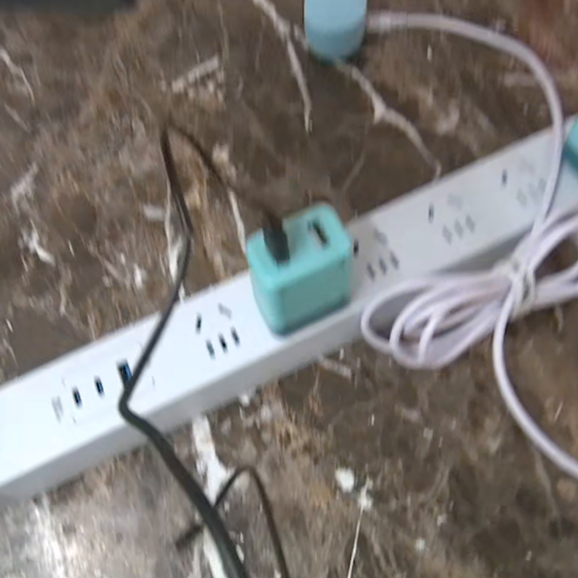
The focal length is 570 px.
Seen from the camera, the teal adapter @ (300, 286) lies at a depth of 23.1 cm.
The range from the camera to the power strip @ (50, 422) is 26.0 cm.
The teal adapter @ (300, 286) is roughly 4.3 cm across.
